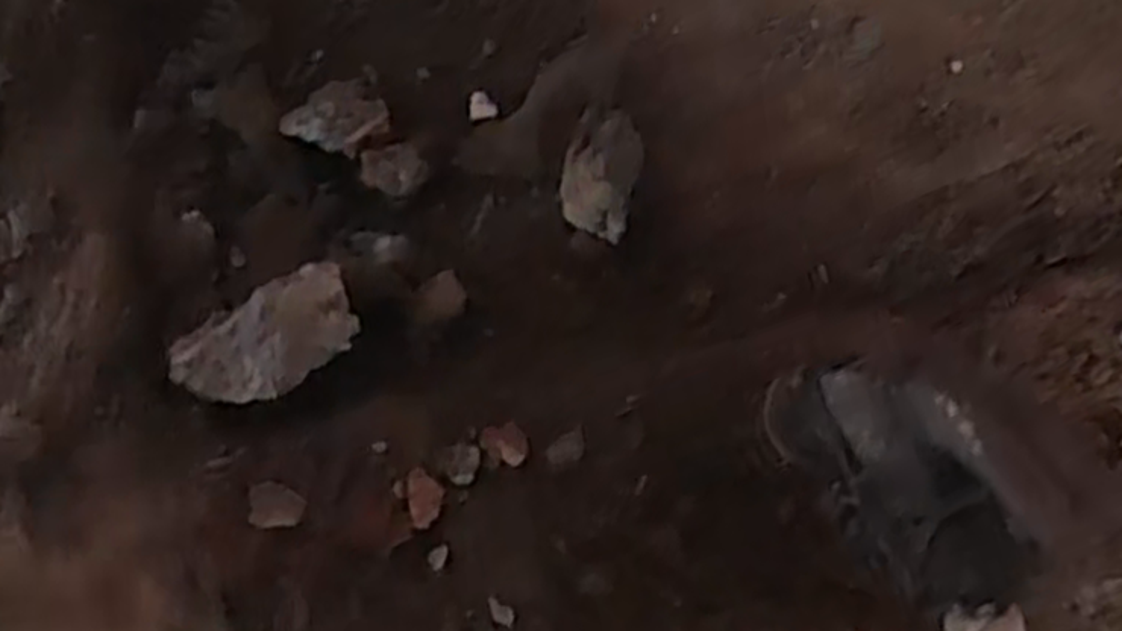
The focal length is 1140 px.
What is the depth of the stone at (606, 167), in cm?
49.4
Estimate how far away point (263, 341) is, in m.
0.455
